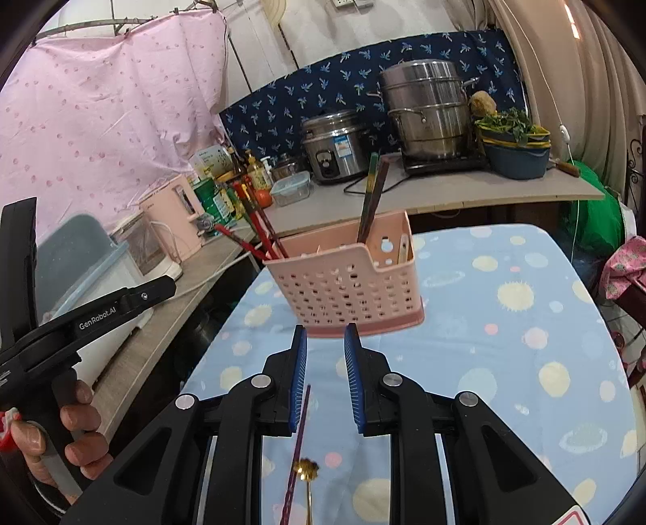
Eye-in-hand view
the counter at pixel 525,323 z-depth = 24.9 centimeters.
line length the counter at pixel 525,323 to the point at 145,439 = 37.8 centimeters.
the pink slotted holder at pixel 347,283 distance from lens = 30.3 centimeters.
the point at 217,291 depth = 73.6 centimeters.
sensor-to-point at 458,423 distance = 5.7 centimeters.
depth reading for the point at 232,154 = 102.3 centimeters.
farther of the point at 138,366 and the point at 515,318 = The point at 138,366.
